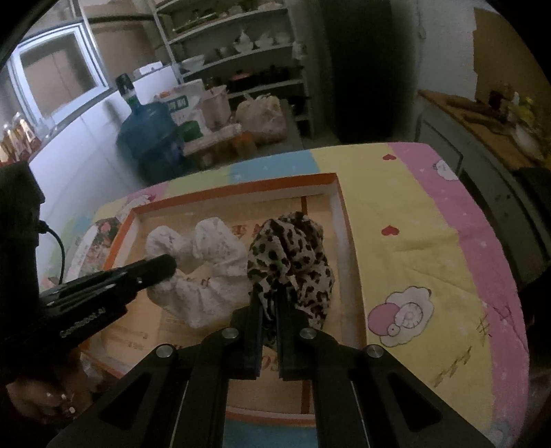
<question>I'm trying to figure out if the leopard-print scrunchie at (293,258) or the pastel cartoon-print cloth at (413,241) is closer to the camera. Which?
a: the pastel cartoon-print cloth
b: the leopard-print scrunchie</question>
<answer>b</answer>
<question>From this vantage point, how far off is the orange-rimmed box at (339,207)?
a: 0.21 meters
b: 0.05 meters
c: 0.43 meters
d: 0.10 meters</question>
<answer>a</answer>
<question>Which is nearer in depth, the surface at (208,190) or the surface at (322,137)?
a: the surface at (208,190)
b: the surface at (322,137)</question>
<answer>a</answer>
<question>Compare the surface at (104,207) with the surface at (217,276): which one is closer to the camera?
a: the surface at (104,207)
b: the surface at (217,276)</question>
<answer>b</answer>
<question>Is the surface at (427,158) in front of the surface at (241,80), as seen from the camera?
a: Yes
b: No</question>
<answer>a</answer>
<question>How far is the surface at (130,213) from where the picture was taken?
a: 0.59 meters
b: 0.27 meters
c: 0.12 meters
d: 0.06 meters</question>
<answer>b</answer>
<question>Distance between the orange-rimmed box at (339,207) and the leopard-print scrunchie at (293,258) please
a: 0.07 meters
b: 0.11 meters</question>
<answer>b</answer>
